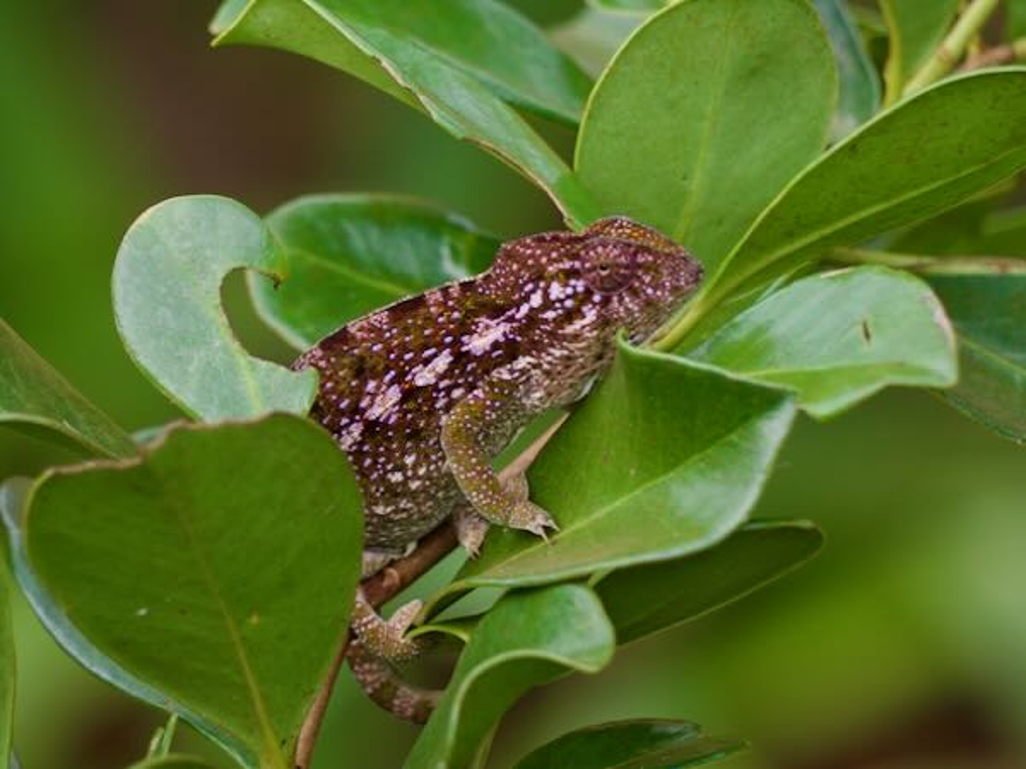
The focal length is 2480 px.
how long the green leaf near (642, 474) in real life
Measure in inches.
Maybe 2.6 inches.

For my depth test, please say which of the chameleon near (477, 399) and the green leaf near (642, 474) is the farther object.
The chameleon, I'd say.

